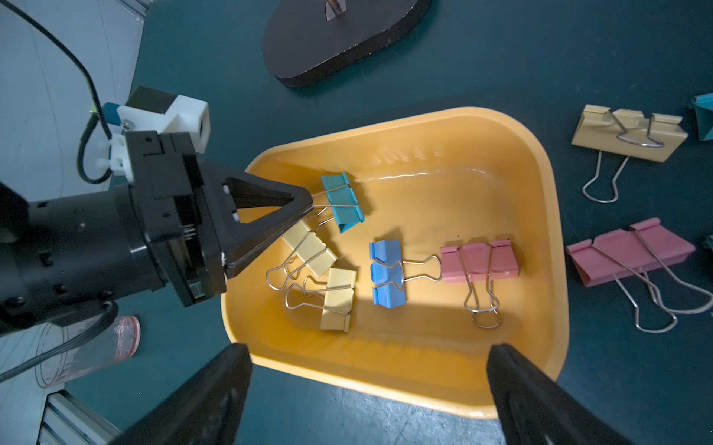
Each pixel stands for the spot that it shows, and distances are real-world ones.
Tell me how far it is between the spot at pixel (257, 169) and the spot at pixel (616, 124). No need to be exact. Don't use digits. Two hundred eighty millimetres
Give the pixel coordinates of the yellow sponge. Yellow sponge not visible
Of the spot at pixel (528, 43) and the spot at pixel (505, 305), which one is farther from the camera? The spot at pixel (528, 43)
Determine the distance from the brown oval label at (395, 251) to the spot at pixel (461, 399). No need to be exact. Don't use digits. No brown oval label in view
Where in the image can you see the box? (546, 231)
